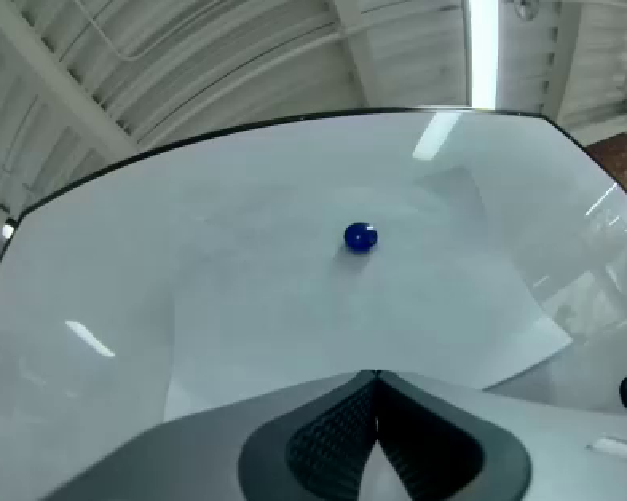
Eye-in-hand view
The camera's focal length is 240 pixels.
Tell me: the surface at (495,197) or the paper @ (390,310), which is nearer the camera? The paper @ (390,310) is closer.
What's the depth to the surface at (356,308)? About 17.8 centimetres from the camera.
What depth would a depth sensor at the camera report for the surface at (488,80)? It's 97.0 centimetres away.
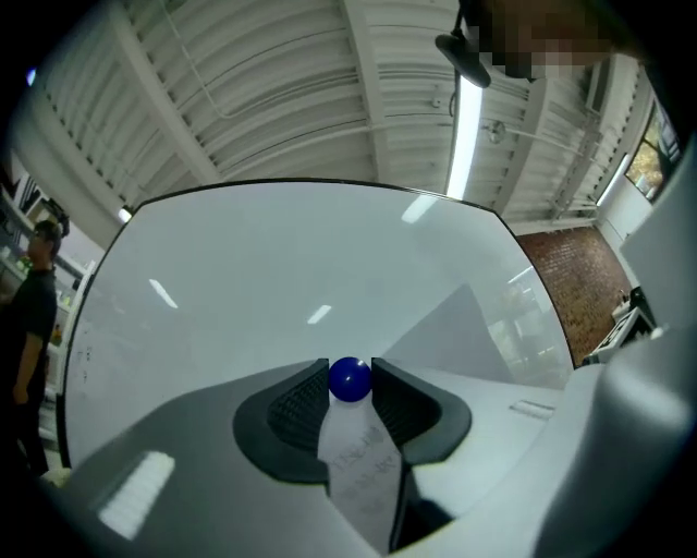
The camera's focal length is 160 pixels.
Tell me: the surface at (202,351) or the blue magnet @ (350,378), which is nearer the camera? The blue magnet @ (350,378) is closer.
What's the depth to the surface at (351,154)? About 130.7 centimetres from the camera.
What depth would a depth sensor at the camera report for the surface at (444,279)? It's 24.9 centimetres away.
